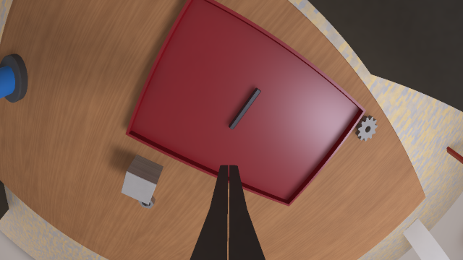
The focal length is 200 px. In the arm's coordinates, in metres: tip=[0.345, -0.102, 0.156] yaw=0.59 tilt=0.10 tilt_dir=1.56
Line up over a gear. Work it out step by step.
Gear: at (363, 126)
Where the gripper would land: (224, 117)
Error right in the image ~ 0.226 m
Error up in the image ~ -0.012 m
Image right, in the arm's axes = (cos(yaw), sin(yaw)) = (cos(0.59), sin(0.59)) = (0.831, 0.556)
Image up, in the arm's axes = (-sin(yaw), cos(yaw)) = (-0.556, 0.831)
Move = error right * image right + error up * image up = 0.226 * (0.831, 0.556) + (-0.012) * (-0.556, 0.831) = (0.194, 0.116) m
Target = tip + move = (0.345, -0.102) + (0.194, 0.116) = (0.539, 0.014) m
Distance to move = sqrt(0.194**2 + 0.116**2) = 0.226 m
Lined up to begin with (within 0.02 m)? 0.226 >= 0.02, so no
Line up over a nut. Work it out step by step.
Nut: at (150, 204)
Where the gripper would land: (224, 117)
Error right in the image ~ -0.131 m
Error up in the image ~ -0.156 m
Image right, in the arm's axes = (cos(yaw), sin(yaw)) = (cos(0.59), sin(0.59)) = (0.831, 0.556)
Image up, in the arm's axes = (-sin(yaw), cos(yaw)) = (-0.556, 0.831)
Move = error right * image right + error up * image up = -0.131 * (0.831, 0.556) + (-0.156) * (-0.556, 0.831) = (-0.022, -0.202) m
Target = tip + move = (0.345, -0.102) + (-0.022, -0.202) = (0.323, -0.304) m
Distance to move = sqrt((-0.022)**2 + (-0.202)**2) = 0.203 m
Lined up to begin with (within 0.02 m)? 0.203 >= 0.02, so no
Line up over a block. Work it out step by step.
Block: at (141, 179)
Where the gripper would land: (224, 117)
Error right in the image ~ -0.117 m
Error up in the image ~ -0.073 m
Image right, in the arm's axes = (cos(yaw), sin(yaw)) = (cos(0.59), sin(0.59)) = (0.831, 0.556)
Image up, in the arm's axes = (-sin(yaw), cos(yaw)) = (-0.556, 0.831)
Move = error right * image right + error up * image up = -0.117 * (0.831, 0.556) + (-0.073) * (-0.556, 0.831) = (-0.057, -0.126) m
Target = tip + move = (0.345, -0.102) + (-0.057, -0.126) = (0.288, -0.228) m
Distance to move = sqrt((-0.057)**2 + (-0.126)**2) = 0.138 m
Lined up to begin with (within 0.02 m)? 0.138 >= 0.02, so no
